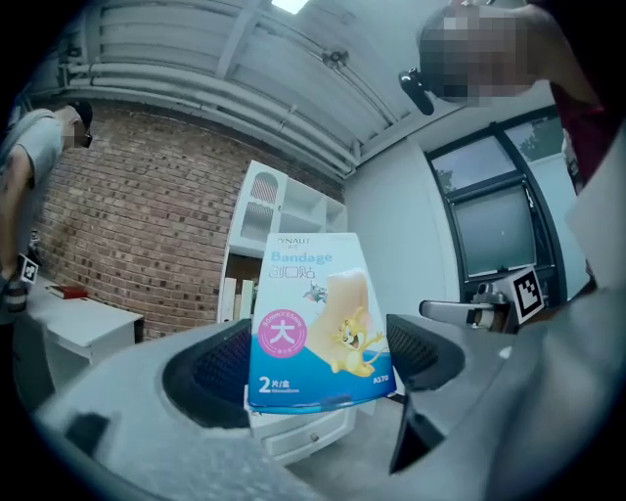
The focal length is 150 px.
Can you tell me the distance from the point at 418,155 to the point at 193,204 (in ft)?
7.032

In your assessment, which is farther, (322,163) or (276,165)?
(322,163)

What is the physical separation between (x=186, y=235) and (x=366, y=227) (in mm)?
1686

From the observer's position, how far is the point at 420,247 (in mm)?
1120

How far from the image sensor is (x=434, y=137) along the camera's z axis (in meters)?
1.164

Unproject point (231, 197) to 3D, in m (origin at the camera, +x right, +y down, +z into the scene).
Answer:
(-0.718, -0.441, 1.120)

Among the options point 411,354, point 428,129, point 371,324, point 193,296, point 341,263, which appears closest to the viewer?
point 411,354

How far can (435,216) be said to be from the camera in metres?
1.039

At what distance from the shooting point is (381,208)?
149.7 cm

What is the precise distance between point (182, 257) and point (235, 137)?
1271 mm

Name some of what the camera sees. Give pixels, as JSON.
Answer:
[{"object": "bandage box", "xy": [314, 333]}]

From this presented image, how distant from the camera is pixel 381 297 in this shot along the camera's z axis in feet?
4.217

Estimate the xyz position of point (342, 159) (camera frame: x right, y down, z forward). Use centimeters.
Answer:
(35.0, -116.3, 172.1)

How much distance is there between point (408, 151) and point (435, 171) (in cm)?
39.2

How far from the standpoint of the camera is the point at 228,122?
1.123 m

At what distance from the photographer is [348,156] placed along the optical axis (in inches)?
59.84

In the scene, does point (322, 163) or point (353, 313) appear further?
point (322, 163)

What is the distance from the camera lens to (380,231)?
146.3 cm
